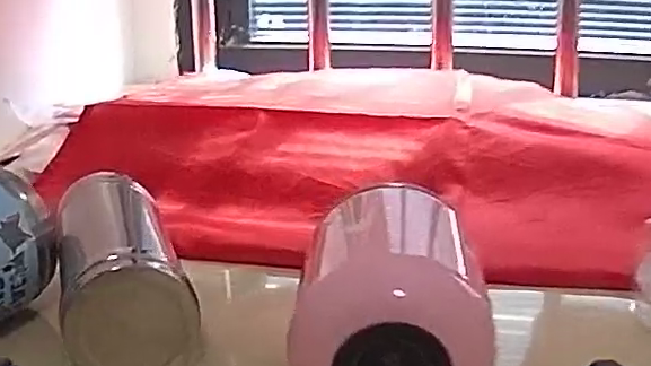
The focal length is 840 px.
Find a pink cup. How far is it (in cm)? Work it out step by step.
Position in the image: (392, 329)
Opposite edges: (292, 315), (491, 315)
Apparent size = 491 - 292 = 199 px
Real size ~ 7.5 cm
Distance from the camera = focal length * real size / apparent size = 840 * 7.5 / 199 = 31.7 cm
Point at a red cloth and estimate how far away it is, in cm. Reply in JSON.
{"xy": [555, 186], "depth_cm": 58.3}
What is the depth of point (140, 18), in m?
1.022
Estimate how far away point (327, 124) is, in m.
0.660
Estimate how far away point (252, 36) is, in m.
0.988
